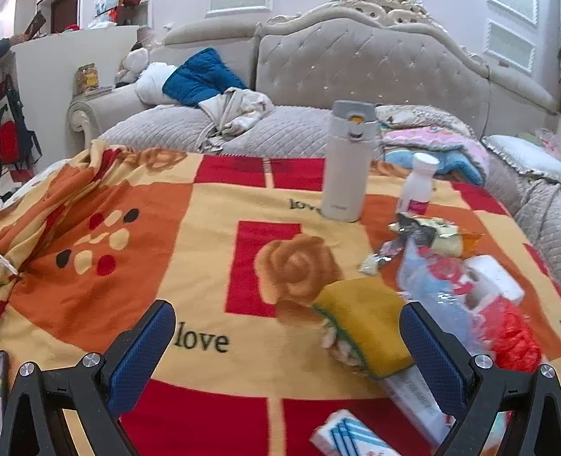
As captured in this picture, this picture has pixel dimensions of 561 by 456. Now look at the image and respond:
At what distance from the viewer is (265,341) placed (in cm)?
23.8

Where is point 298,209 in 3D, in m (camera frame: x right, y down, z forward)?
(0.027, -0.028, 0.401)

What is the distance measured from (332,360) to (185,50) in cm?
196.1

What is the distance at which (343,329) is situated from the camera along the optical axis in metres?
0.193

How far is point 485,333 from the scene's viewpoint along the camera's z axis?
0.508 ft

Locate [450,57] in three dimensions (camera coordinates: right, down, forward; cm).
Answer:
(99.8, -101.9, 111.7)

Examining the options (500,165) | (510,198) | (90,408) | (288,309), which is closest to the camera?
(90,408)

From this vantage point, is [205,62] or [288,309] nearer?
[288,309]

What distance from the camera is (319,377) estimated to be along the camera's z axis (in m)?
0.209

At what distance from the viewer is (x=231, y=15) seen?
1401 mm

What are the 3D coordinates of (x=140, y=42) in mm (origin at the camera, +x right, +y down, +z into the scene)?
(-1066, -1405, 1465)

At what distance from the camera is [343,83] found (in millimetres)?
1326

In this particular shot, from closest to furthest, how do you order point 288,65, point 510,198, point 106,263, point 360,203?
point 106,263, point 360,203, point 510,198, point 288,65

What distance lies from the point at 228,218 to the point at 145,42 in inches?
79.93

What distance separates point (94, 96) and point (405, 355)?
70.13 inches

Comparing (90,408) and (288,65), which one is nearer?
(90,408)

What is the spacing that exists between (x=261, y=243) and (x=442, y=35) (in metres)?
1.736

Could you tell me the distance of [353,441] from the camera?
0.451 ft

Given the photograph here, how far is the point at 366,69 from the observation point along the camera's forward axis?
4.093 feet

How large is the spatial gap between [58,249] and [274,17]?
1.750 metres

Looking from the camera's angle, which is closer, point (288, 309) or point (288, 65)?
point (288, 309)

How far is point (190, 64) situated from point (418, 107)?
134.5 centimetres

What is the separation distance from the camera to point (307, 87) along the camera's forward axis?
1.391 metres
